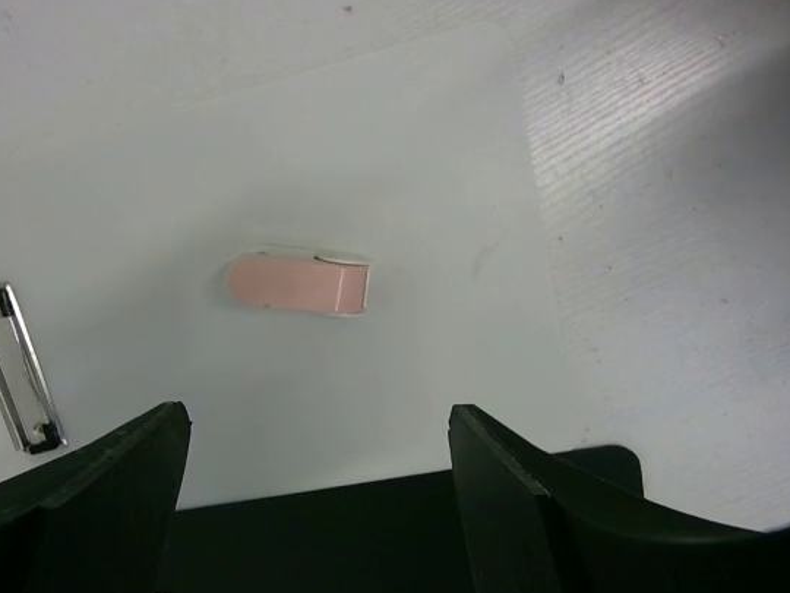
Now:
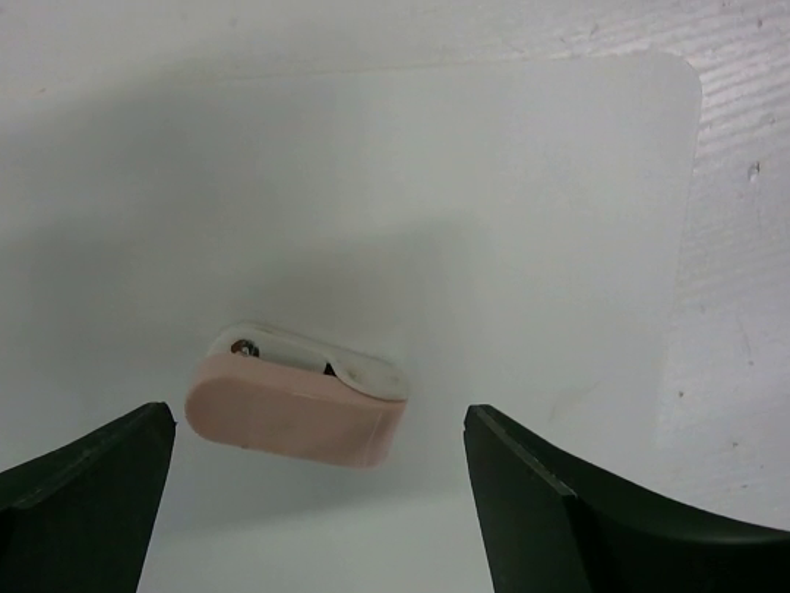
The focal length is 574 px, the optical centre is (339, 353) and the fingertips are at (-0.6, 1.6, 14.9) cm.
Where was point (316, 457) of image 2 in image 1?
[312, 305]
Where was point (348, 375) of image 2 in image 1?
[328, 257]
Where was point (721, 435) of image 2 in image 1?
[598, 262]
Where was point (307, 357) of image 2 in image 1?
[300, 255]
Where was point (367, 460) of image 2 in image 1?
[350, 309]
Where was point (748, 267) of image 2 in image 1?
[578, 142]
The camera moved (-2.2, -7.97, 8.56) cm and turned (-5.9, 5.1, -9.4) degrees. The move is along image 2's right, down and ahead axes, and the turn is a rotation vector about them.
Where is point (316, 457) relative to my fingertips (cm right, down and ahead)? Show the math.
In image 1: (312, 305)
Lens distortion: small
Without the rotation = (312, 305) rotated by (5.9, -5.1, 9.4) degrees = (273, 236)
Parallax in y = 236 − 457 = -221 px
Pixels from centre = 236 − 353 = -117 px
Depth = (focal length × move down − pixels from centre × move ahead) / parallax = (574 × (-7.97) − (-117) × 8.56) / (-221) = (-4574.78 − (-1001.52)) / (-221) = -3573.26 / (-221) = 16.2 cm
Right of the camera = (x − centre x) × depth / focal length = (316 − 339) × 16.2 / 574 = -0.6 cm
Down from the camera = (y − centre y) × depth / focal length = (457 − 353) × 16.2 / 574 = 2.9 cm
From the fingertips = (right, down, depth) − fingertips = (-0.6, 2.9, 16.2) − (-0.6, 1.6, 14.9) = (0.0, 1.3, 1.3) cm
Between the fingers? maybe
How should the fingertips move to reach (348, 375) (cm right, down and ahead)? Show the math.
In image 1: (328, 257)
Lens distortion: small
Without the rotation = (328, 257) rotated by (5.9, -5.1, 9.4) degrees = (297, 190)
Parallax in y = 190 − 375 = -185 px
Pixels from centre = 190 − 353 = -163 px
Depth = (focal length × move down − pixels from centre × move ahead) / parallax = (574 × (-7.97) − (-163) × 8.56) / (-185) = (-4574.78 − (-1395.28)) / (-185) = -3179.5 / (-185) = 17.2 cm
Right of the camera = (x − centre x) × depth / focal length = (348 − 339) × 17.2 / 574 = 0.3 cm
Down from the camera = (y − centre y) × depth / focal length = (375 − 353) × 17.2 / 574 = 0.7 cm
From the fingertips = (right, down, depth) − fingertips = (0.3, 0.7, 17.2) − (-0.6, 1.6, 14.9) = (0.9, -0.9, 2.3) cm
Between the fingers? no
